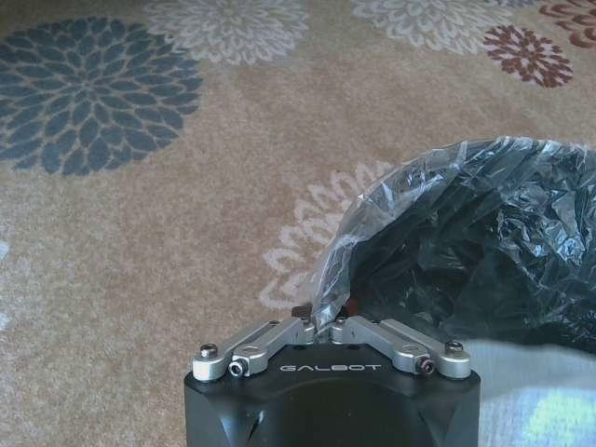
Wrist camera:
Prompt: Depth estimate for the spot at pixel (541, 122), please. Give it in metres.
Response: 0.731 metres.

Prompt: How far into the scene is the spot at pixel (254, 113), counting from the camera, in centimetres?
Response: 63.7 centimetres.

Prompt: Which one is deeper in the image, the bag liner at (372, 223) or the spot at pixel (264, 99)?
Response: The spot at pixel (264, 99).

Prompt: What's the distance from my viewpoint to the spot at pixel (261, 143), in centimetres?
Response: 60.6 centimetres.

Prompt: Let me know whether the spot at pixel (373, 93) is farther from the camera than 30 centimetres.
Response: Yes.

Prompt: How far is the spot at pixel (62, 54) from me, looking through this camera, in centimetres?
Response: 64.3 centimetres.

